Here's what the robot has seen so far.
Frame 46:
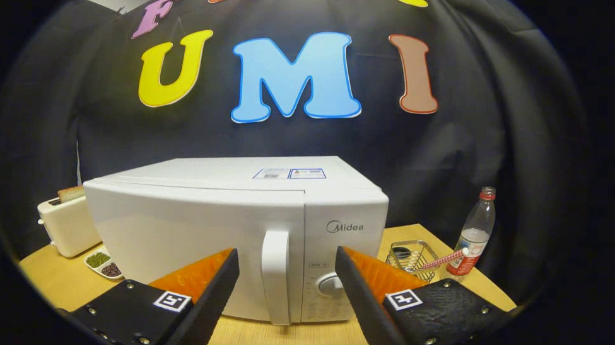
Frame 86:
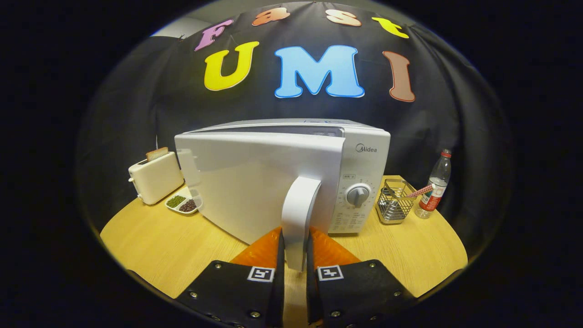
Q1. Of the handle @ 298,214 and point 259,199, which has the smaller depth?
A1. The handle @ 298,214

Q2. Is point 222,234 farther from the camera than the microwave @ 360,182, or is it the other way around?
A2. Point 222,234

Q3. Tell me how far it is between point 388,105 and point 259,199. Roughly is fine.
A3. 24 in

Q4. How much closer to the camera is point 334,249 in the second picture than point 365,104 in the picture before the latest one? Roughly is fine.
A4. 16 in

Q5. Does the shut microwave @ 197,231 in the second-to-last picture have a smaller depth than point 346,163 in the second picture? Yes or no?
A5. Yes

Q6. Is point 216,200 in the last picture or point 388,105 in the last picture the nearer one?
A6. Point 216,200 in the last picture

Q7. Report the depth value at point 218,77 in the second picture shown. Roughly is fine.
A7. 20 in

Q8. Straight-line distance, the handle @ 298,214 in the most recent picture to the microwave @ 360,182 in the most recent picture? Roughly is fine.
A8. 5 in

